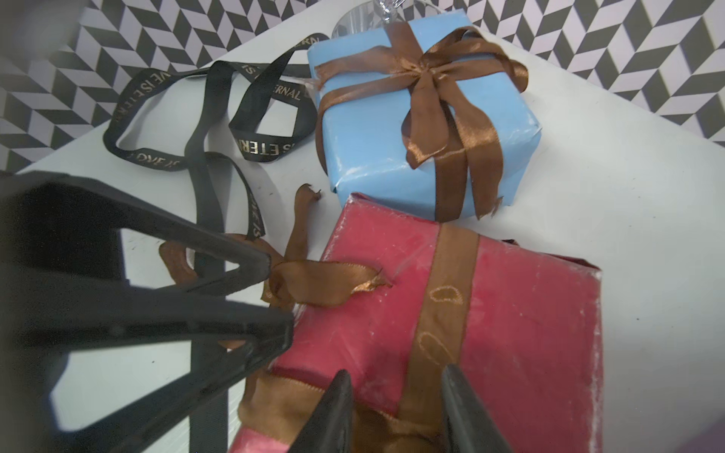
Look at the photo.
To aim the arm at the brown ribbon near 459,139, jog it 1.8 inches to the right and 2.7 inches up.
Straight-line range from the fingertips to the light blue box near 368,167: 4.2 inches.
The black lettered ribbon near 260,147 lies to the gripper's left.
Going by the hand-eye camera, the hand must shift toward the black lettered ribbon near 260,147 up.
